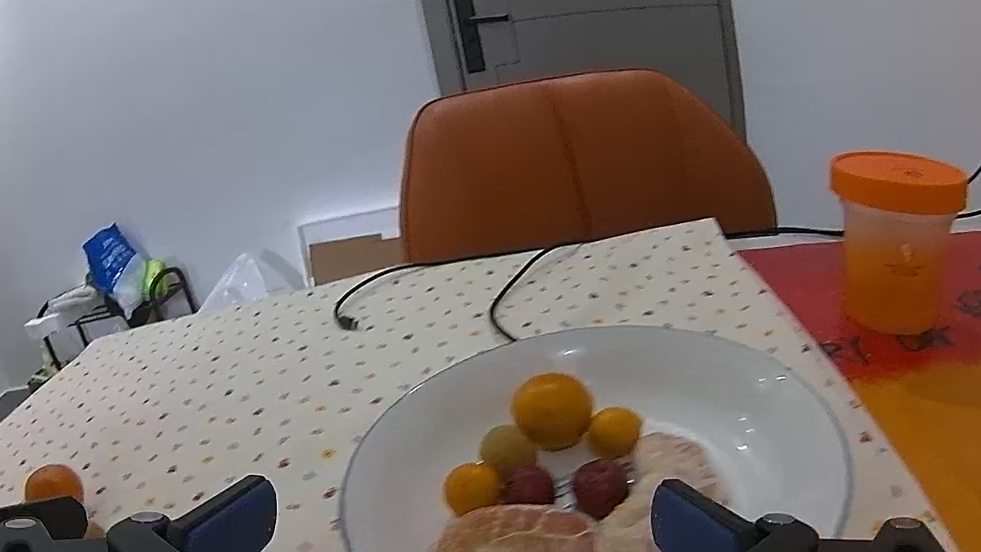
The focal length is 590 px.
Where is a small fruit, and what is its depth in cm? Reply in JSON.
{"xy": [551, 405], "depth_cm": 27.0}
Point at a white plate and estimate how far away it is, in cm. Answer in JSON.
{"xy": [774, 441], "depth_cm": 22.8}
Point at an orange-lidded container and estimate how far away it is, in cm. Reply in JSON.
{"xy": [901, 203], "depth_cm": 27.2}
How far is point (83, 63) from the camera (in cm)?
157.4
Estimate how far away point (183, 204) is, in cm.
179.9
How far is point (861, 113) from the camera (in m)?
0.91
